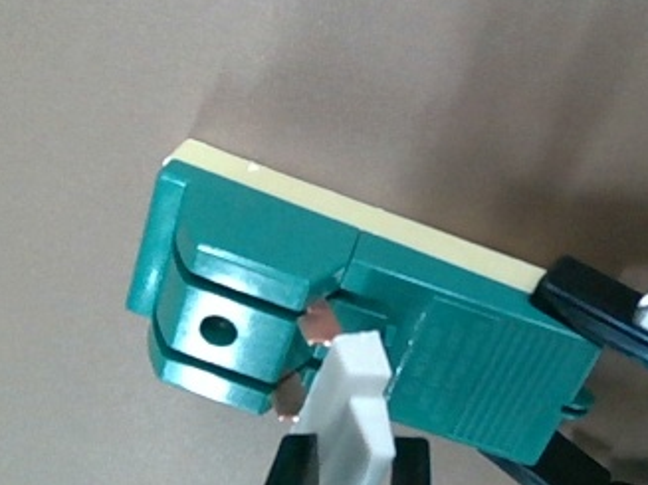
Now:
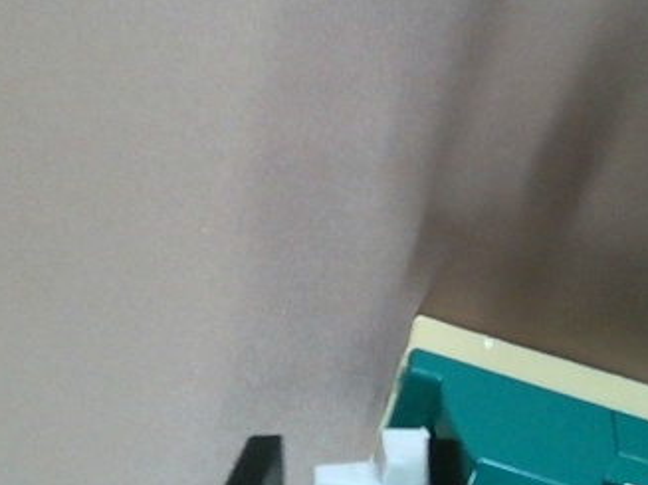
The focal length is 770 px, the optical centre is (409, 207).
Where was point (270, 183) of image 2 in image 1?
out of view
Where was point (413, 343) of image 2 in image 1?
[173, 155]
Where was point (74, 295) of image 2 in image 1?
out of view
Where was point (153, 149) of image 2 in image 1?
out of view
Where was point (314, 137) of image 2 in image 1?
out of view
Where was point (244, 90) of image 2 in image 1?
out of view
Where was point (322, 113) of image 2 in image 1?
out of view
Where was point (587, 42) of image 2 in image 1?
out of view
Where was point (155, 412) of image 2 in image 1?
out of view
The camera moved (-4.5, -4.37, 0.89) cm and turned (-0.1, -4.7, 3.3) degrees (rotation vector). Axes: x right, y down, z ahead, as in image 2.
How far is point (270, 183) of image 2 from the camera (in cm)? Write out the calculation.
In image 1: out of view, so can't triangulate
Depth by eye ≈ 19.2 cm
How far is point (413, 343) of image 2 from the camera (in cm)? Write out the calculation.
In image 1: (173, 155)
Lens distortion: small
With the camera's turn undone = (173, 155) rotated by (0.1, 4.7, -3.3) degrees = (238, 166)
Disparity in y = 166 − 343 = -177 px
Pixels from centre = 166 − 207 = -41 px
Depth = (focal length × move down − pixels from centre × move ahead) ÷ disparity = (770 × (-4.37) − (-41) × 0.89) ÷ (-177) = (-3364.9 − (-36.49)) ÷ (-177) = -3328.41 ÷ (-177) = 18.8 cm
